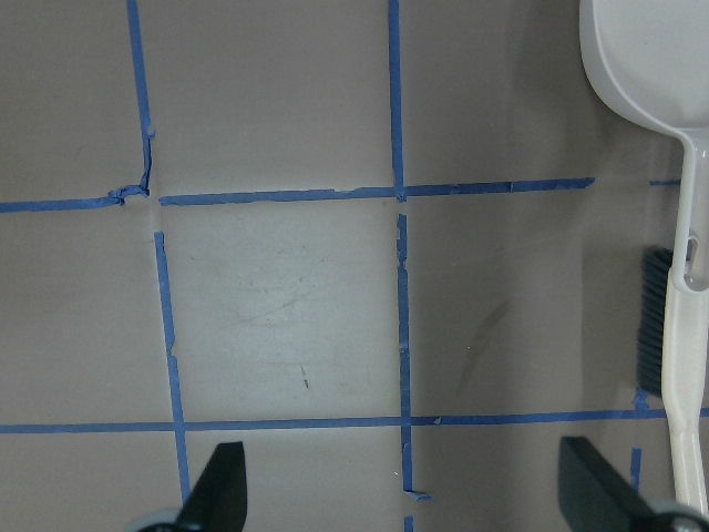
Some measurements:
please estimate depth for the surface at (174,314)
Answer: 20.6 inches
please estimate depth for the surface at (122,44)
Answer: 18.8 inches
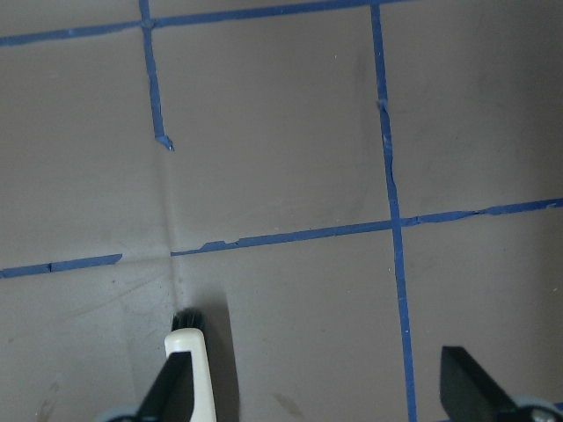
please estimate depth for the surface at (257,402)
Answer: 18.3 inches
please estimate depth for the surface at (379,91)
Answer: 17.5 inches
